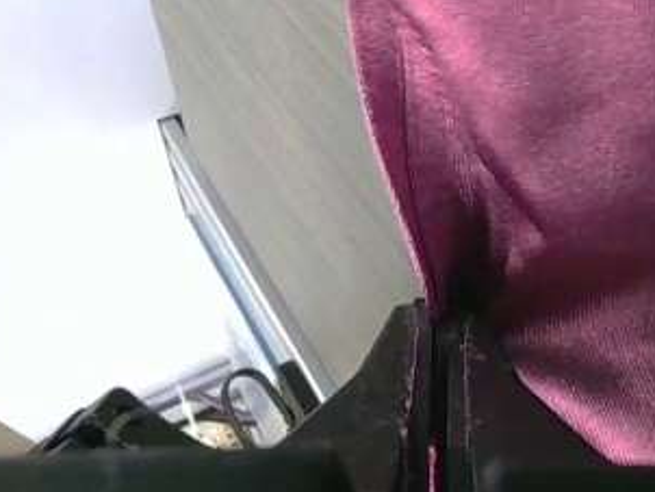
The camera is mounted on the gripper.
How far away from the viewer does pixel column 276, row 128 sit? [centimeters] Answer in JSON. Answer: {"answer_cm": 30.7}
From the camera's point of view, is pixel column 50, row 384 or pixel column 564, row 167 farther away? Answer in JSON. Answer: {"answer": "pixel column 50, row 384"}
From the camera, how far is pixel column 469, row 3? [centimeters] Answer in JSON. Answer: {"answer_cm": 13.2}
